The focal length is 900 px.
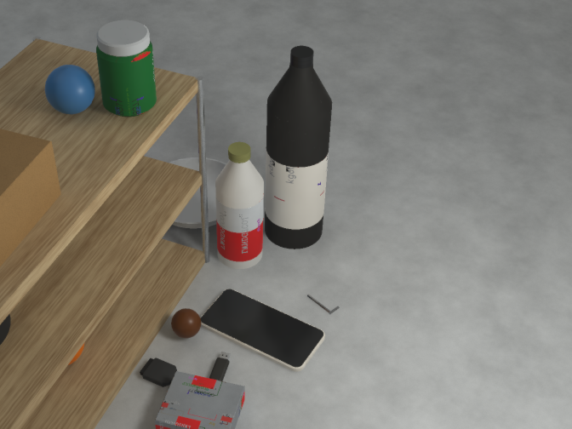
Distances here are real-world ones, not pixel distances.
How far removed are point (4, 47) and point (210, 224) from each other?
0.694 m

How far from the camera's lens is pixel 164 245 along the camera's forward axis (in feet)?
4.281

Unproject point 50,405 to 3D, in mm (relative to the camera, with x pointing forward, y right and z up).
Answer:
(1086, -288, -234)

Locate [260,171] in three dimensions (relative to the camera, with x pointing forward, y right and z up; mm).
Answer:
(1468, -41, 71)

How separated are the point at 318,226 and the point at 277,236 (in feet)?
0.204

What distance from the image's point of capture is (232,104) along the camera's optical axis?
1.610 metres

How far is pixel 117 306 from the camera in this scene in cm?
121.3

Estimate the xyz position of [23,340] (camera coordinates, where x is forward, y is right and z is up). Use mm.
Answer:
(970, -287, -138)

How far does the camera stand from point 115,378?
3.678ft

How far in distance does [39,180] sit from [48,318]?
0.193 metres

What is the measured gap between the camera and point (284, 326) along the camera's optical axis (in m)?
1.207

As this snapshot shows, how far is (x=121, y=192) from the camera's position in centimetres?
116.2

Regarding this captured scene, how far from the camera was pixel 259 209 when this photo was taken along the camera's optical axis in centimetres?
124.1

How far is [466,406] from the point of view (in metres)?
1.128

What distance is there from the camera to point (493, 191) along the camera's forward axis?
1.448m

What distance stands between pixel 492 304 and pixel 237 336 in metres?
0.361

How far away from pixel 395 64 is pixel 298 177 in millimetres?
573
